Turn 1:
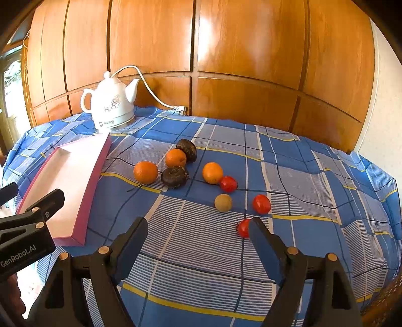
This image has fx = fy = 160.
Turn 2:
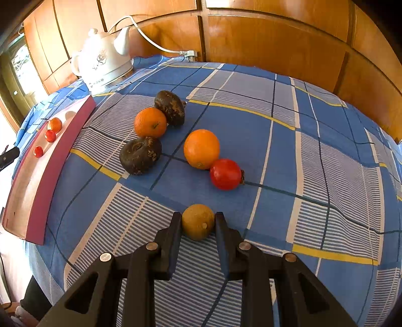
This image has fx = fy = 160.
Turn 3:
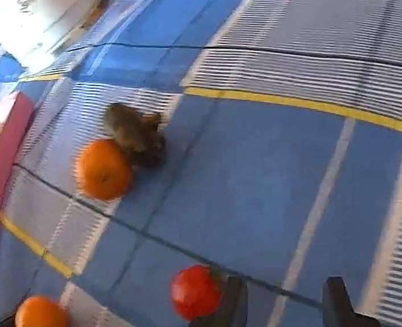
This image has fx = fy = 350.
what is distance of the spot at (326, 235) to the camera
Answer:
159 millimeters
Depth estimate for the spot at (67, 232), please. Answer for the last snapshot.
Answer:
239 millimeters
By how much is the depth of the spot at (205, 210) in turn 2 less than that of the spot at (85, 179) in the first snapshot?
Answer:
135 millimeters
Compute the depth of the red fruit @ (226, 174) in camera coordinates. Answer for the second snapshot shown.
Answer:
125 millimeters
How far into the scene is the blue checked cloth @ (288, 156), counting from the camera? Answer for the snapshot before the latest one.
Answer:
152 millimeters
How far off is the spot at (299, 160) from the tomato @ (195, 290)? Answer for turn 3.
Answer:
90 millimeters
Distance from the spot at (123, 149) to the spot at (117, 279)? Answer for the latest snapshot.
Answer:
77 millimeters
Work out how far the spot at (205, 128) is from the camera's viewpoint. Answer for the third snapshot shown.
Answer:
233 millimeters
